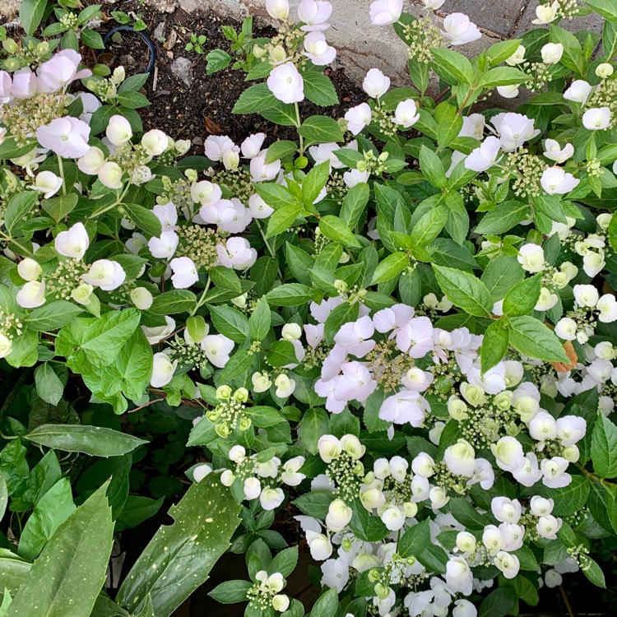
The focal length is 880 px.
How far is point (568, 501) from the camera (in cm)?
81.9
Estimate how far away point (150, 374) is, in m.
0.825
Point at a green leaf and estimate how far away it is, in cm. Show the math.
Position in the image: (85, 439)
Edges: (24, 436), (146, 443)
Apparent size = sqrt((146 - 24)^2 + (443 - 436)^2) = 122 px
Real size ≈ 12.5 cm
Depth = focal length * real size / apparent size = 880 * 12.5 / 122 = 90.2 cm
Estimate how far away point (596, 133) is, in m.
0.815
